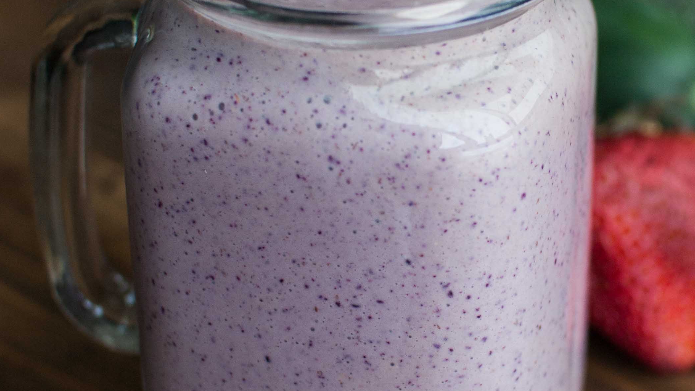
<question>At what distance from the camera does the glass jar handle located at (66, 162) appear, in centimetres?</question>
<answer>roughly 35.5 centimetres</answer>
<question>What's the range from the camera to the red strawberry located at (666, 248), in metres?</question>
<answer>roughly 0.396 metres</answer>
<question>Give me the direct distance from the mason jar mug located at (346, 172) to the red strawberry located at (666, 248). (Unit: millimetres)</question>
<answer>roughly 113 millimetres</answer>
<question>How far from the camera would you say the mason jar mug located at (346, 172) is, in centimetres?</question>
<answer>roughly 30.4 centimetres</answer>
